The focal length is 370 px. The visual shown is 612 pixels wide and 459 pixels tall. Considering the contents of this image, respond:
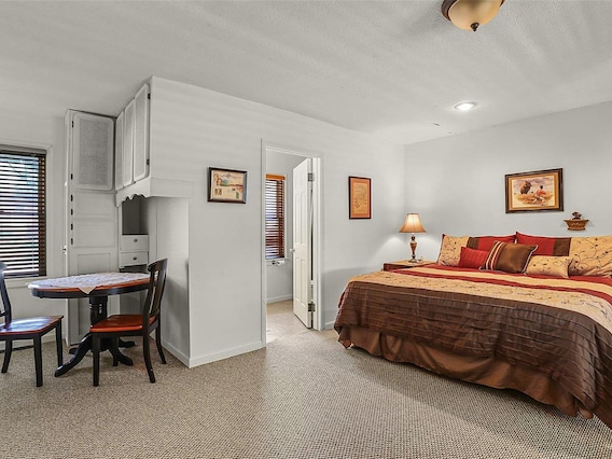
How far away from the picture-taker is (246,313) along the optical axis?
11.4ft

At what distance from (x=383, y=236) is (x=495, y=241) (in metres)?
1.36

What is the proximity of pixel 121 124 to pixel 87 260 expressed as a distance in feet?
4.72

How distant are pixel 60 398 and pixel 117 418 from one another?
0.60 m

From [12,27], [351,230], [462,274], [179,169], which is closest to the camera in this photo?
[12,27]

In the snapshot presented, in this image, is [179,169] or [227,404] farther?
[179,169]

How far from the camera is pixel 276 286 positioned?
19.2 feet

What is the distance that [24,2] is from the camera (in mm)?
1936

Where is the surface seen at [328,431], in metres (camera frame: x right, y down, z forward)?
(0.13, 1.18, 2.14)

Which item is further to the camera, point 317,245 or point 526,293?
point 317,245

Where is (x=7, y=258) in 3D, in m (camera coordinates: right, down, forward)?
(-3.04, 0.29, 3.63)

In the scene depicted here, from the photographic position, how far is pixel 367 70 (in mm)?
2870

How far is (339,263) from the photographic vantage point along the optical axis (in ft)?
14.5

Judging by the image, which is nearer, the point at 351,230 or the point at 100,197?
the point at 100,197

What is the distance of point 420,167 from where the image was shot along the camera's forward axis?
520 centimetres

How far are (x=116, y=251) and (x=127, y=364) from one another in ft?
4.33

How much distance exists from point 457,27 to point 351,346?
2775 millimetres

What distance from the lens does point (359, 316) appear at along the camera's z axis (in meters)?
3.39

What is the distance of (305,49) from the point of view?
2.51m

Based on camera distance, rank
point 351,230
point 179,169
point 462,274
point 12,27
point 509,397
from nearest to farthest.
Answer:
point 12,27 < point 509,397 < point 179,169 < point 462,274 < point 351,230

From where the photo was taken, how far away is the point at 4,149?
3.62 m

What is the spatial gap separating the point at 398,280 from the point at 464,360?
848 millimetres

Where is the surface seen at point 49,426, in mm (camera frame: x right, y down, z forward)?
(-1549, 1185, 2155)
